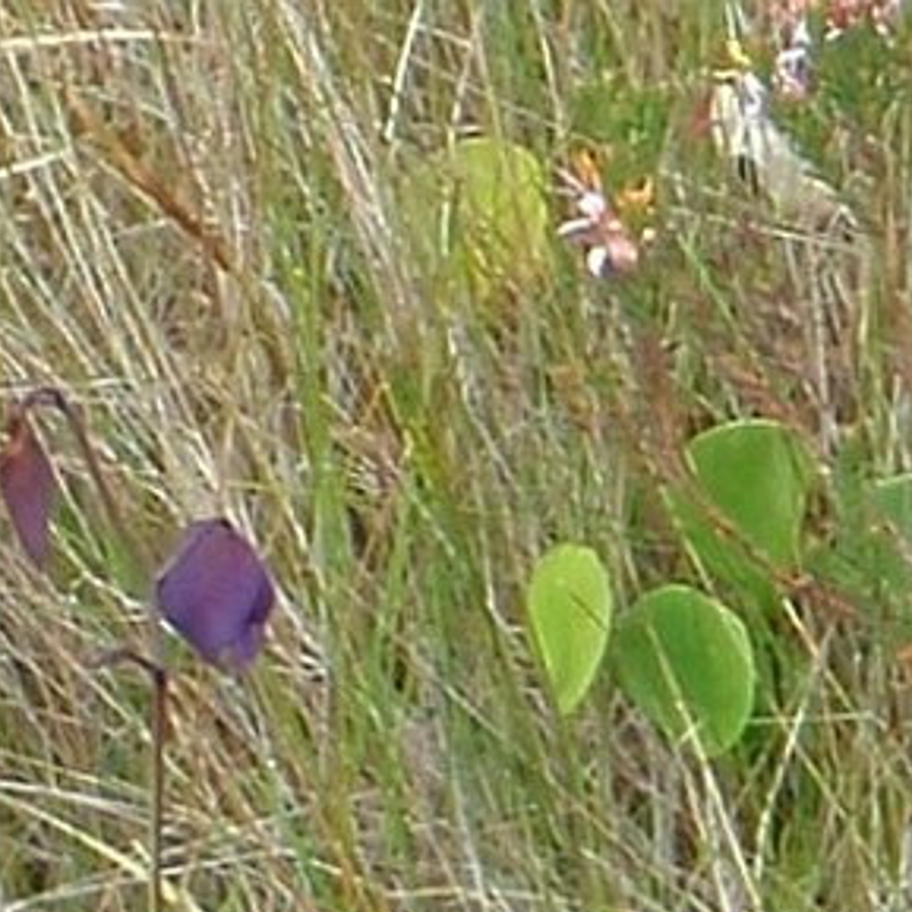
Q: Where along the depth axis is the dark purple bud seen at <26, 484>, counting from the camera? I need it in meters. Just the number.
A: 1.42
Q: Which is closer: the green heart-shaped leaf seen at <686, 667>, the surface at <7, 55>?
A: green heart-shaped leaf seen at <686, 667>
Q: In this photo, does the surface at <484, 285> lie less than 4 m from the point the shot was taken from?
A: Yes
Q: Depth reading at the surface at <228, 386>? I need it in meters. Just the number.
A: 1.87
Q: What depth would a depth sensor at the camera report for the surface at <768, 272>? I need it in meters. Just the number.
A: 1.87
